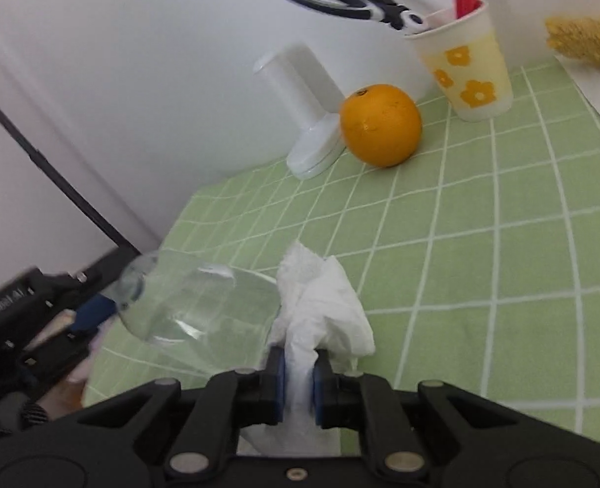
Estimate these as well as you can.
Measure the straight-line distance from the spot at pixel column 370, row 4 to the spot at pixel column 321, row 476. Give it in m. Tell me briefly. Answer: They're about 0.273 m apart.
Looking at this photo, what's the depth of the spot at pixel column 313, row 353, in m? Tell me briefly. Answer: The camera is 0.116 m from the spot at pixel column 313, row 353.
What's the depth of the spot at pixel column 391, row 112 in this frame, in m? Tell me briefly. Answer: Roughly 0.233 m from the viewpoint.
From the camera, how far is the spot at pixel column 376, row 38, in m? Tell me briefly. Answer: Approximately 0.295 m.
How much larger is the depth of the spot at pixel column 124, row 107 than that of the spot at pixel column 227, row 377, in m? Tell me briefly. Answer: It's 0.385 m farther away.
